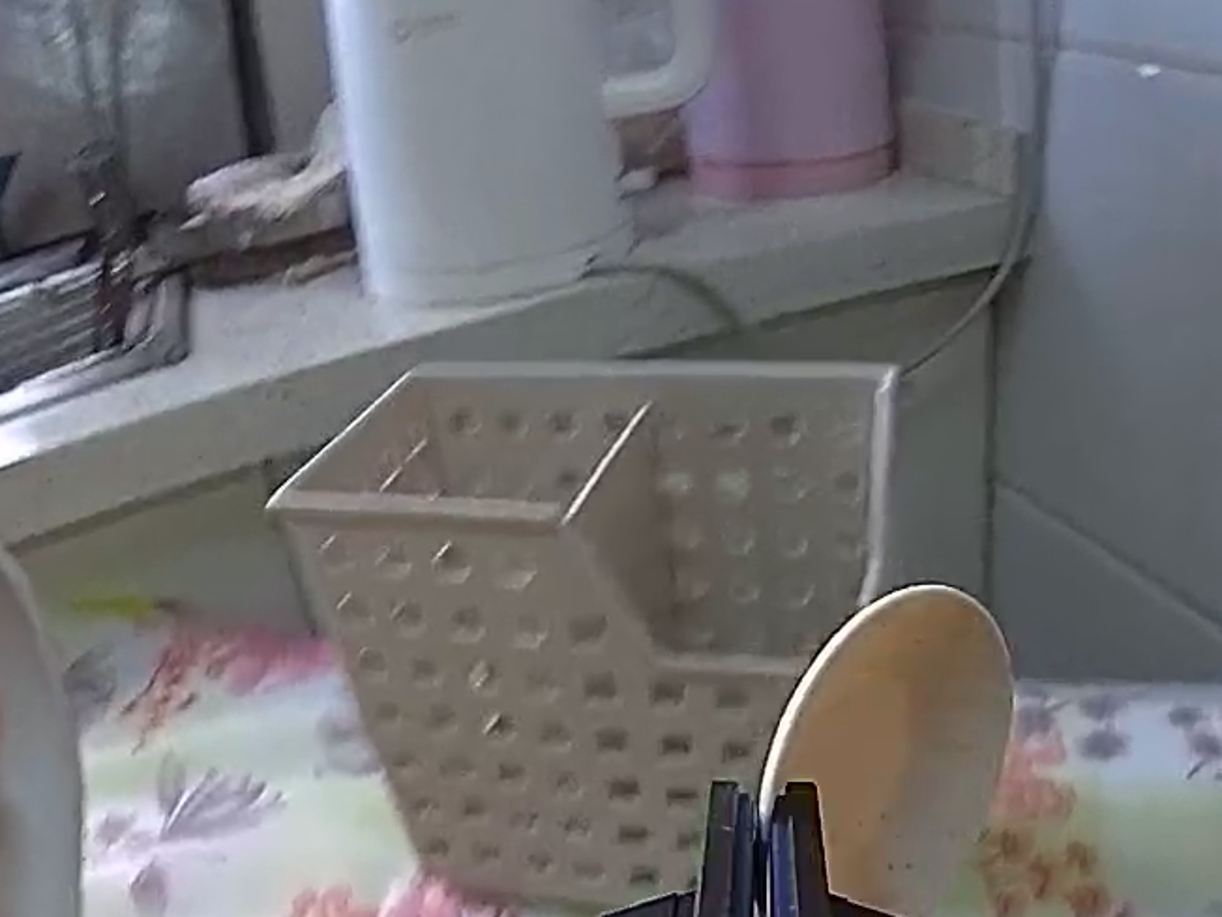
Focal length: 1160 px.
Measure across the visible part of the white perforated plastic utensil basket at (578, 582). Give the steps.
True size ≈ 16.2 cm
Edge pixels: (581, 366), (581, 904)
Apparent size = 904 - 366 = 538 px
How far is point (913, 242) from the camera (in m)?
0.653
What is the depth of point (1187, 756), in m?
0.384
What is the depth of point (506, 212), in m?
0.559
